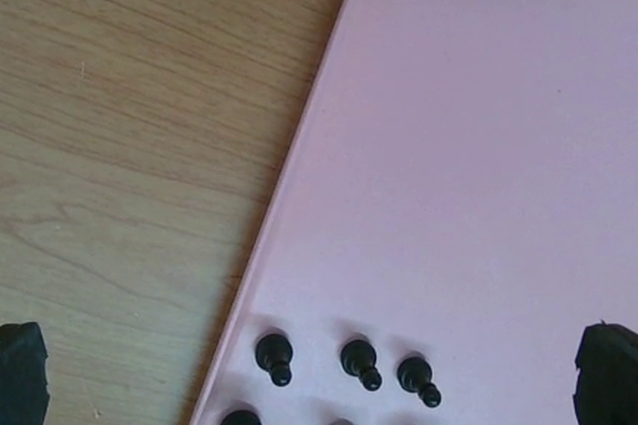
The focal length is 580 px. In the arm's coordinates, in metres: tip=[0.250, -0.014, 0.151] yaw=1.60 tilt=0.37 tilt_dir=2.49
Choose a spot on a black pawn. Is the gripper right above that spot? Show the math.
Black pawn: at (272, 352)
Where the gripper would land: (228, 190)
Gap right in the picture ≈ 0.016 m
Gap up in the picture ≈ -0.066 m
Picture right, in the arm's axes = (cos(yaw), sin(yaw)) = (cos(1.60), sin(1.60)) = (-0.029, 1.000)
Picture up, in the arm's axes = (-sin(yaw), cos(yaw)) = (-1.000, -0.029)
Move = gap right · picture right + gap up · picture up = 0.016 · (-0.029, 1.000) + (-0.066) · (-1.000, -0.029) = (0.066, 0.018) m
Goal = tip + move = (0.250, -0.014) + (0.066, 0.018) = (0.316, 0.004) m
Length of the move = √(0.066² + 0.018²) = 0.068 m
Lined up (within 0.02 m)? 0.068 ≥ 0.02, so no
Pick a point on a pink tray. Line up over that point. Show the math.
Pink tray: at (540, 131)
Where the gripper would land: (228, 190)
Gap right in the picture ≈ 0.138 m
Gap up in the picture ≈ 0.020 m
Picture right, in the arm's axes = (cos(yaw), sin(yaw)) = (cos(1.60), sin(1.60)) = (-0.029, 1.000)
Picture up, in the arm's axes = (-sin(yaw), cos(yaw)) = (-1.000, -0.029)
Move = gap right · picture right + gap up · picture up = 0.138 · (-0.029, 1.000) + 0.020 · (-1.000, -0.029) = (-0.024, 0.137) m
Goal = tip + move = (0.250, -0.014) + (-0.024, 0.137) = (0.226, 0.123) m
Length of the move = √((-0.024)² + 0.137²) = 0.139 m
Already lined up (within 0.02 m)? 0.139 ≥ 0.02, so no
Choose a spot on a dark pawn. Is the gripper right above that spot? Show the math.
Dark pawn: at (416, 374)
Where the gripper would land: (228, 190)
Gap right in the picture ≈ 0.080 m
Gap up in the picture ≈ -0.085 m
Picture right, in the arm's axes = (cos(yaw), sin(yaw)) = (cos(1.60), sin(1.60)) = (-0.029, 1.000)
Picture up, in the arm's axes = (-sin(yaw), cos(yaw)) = (-1.000, -0.029)
Move = gap right · picture right + gap up · picture up = 0.080 · (-0.029, 1.000) + (-0.085) · (-1.000, -0.029) = (0.083, 0.082) m
Goal = tip + move = (0.250, -0.014) + (0.083, 0.082) = (0.333, 0.068) m
Length of the move = √(0.083² + 0.082²) = 0.117 m
Lined up (within 0.02 m)? 0.117 ≥ 0.02, so no
